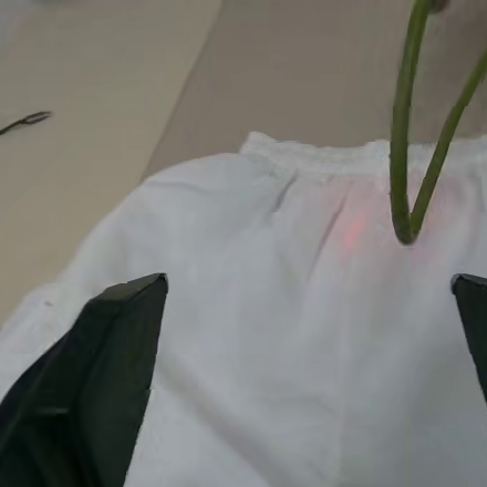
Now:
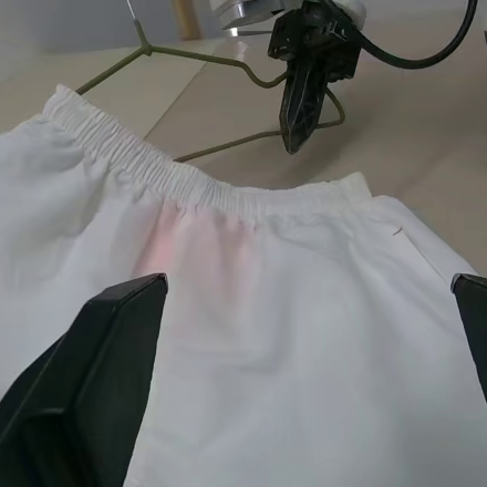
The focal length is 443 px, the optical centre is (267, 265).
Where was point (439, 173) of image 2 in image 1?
out of view
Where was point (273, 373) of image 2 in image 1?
out of view
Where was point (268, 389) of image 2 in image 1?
out of view
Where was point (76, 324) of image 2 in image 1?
on the gripper
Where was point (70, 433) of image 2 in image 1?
on the gripper
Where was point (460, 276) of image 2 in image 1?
on the gripper
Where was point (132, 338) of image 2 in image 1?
on the gripper
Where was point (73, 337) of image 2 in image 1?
on the gripper
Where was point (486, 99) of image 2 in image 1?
out of view
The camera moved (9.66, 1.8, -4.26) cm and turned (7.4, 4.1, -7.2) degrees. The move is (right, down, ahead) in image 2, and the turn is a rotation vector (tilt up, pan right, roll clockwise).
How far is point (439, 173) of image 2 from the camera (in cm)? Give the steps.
Same point in image 1: out of view, so can't triangulate
Depth ≈ 38.3 cm
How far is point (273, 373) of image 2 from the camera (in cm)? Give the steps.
Same point in image 1: out of view, so can't triangulate
Depth ≈ 26.3 cm
